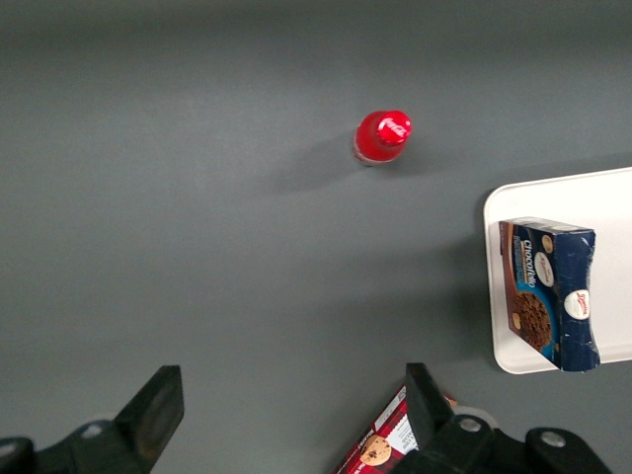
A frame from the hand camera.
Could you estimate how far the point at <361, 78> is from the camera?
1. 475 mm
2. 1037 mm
1.
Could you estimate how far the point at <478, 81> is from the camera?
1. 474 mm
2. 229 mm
1.
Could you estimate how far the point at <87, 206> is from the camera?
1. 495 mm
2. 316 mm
1.
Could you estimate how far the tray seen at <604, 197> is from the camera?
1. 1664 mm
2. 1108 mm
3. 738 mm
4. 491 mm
4.
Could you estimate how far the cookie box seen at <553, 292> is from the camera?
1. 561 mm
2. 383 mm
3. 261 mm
2.
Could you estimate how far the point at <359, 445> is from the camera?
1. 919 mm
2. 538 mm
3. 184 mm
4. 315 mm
2.
